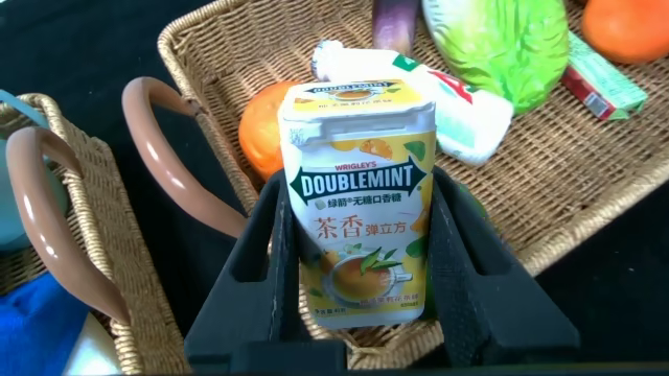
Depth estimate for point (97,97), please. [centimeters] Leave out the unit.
33.3
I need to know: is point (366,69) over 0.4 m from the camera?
No
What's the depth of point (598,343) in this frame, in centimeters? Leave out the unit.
20.2
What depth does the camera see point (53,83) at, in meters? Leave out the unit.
0.348
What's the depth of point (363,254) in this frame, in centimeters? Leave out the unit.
10.4
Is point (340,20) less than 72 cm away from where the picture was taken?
Yes
